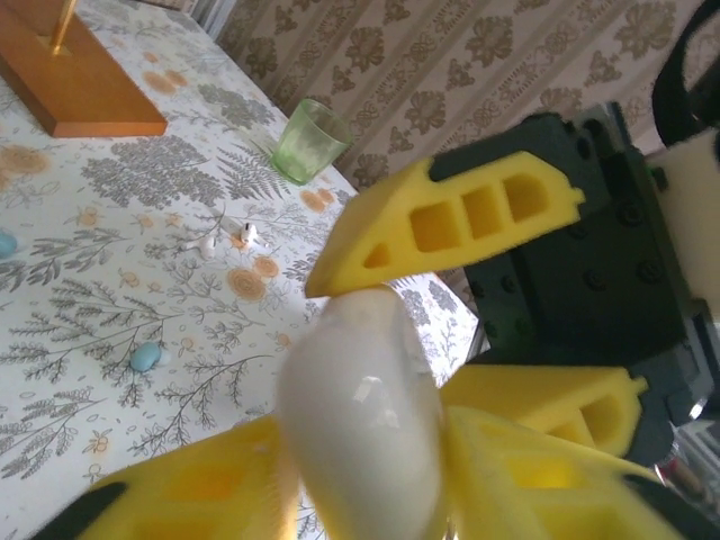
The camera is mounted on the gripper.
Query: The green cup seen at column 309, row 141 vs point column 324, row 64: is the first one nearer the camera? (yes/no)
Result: Yes
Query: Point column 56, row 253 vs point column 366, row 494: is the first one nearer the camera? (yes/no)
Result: No
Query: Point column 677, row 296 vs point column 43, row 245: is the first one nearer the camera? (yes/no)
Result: Yes
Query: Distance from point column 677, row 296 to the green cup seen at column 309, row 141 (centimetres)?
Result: 49.8
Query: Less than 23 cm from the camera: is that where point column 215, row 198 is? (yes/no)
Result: No
